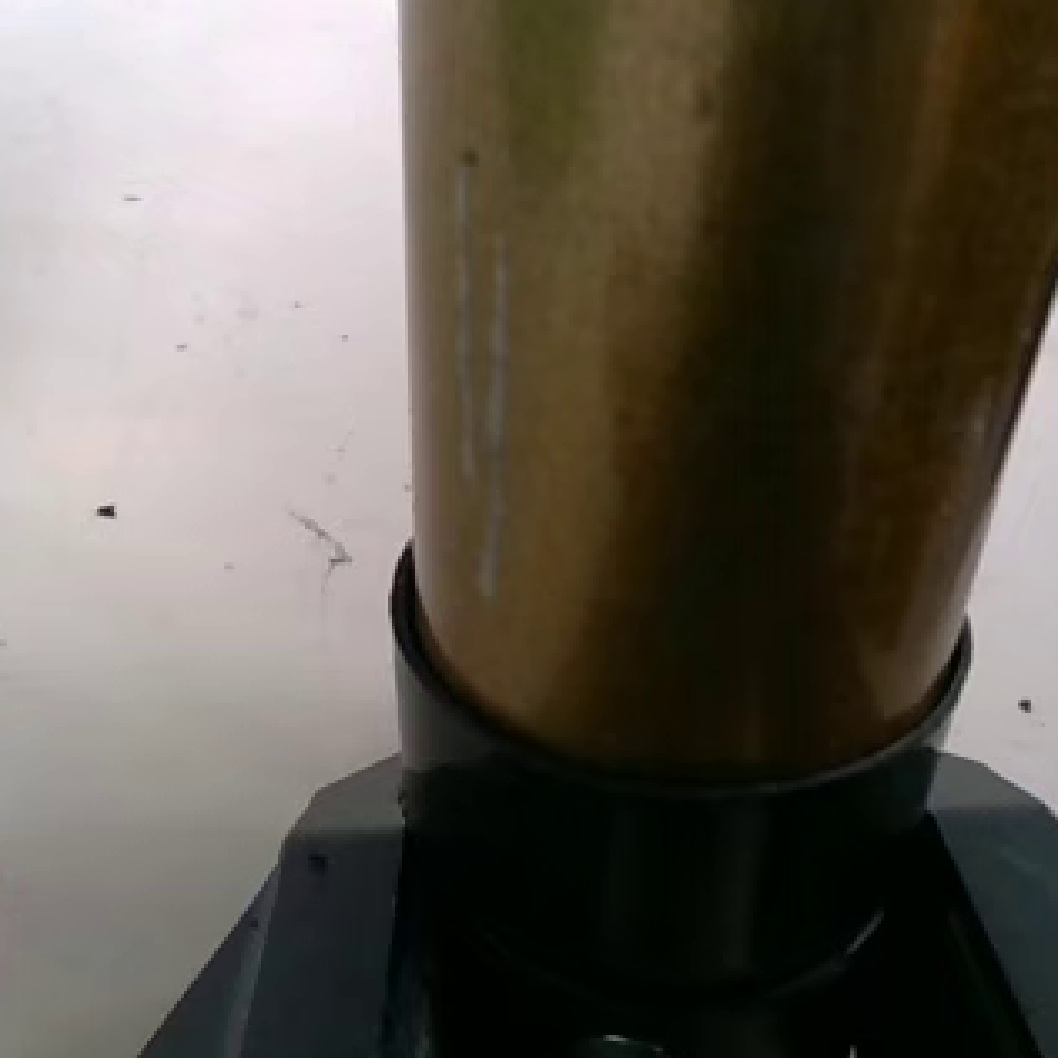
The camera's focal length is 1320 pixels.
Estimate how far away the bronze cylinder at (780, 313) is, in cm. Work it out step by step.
Physical size ≈ 2.7 cm
Edge pixels: (413, 313), (1042, 313)
Apparent size = 1042 - 413 = 629 px
Distance from the camera = focal length · physical size / apparent size = 1320 · 2.7 / 629 = 5.7 cm
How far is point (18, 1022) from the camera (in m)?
0.09
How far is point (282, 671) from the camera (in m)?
0.12
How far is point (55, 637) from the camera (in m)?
0.12
